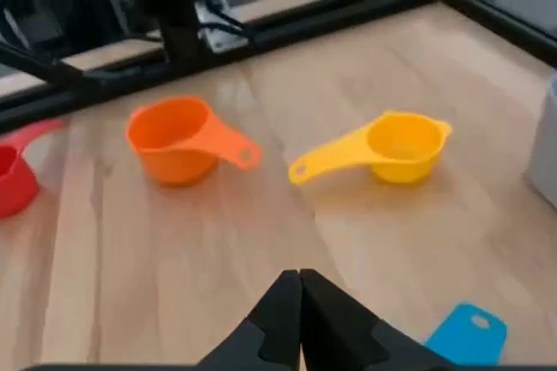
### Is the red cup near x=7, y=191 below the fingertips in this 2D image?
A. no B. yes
A.

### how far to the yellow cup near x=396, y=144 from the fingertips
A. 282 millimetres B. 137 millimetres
A.

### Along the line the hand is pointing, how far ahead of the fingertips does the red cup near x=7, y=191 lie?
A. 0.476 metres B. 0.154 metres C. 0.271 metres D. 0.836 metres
C.

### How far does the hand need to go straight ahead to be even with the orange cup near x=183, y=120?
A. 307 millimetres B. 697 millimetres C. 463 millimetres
A.

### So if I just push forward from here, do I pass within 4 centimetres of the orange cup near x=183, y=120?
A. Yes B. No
B.

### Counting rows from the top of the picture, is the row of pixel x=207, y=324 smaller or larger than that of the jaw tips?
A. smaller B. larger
B.

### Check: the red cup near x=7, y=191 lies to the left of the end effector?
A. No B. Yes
B.

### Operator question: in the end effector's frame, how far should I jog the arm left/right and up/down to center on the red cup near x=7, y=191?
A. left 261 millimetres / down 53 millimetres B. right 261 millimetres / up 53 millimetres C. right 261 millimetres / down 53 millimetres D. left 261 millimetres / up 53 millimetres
A.

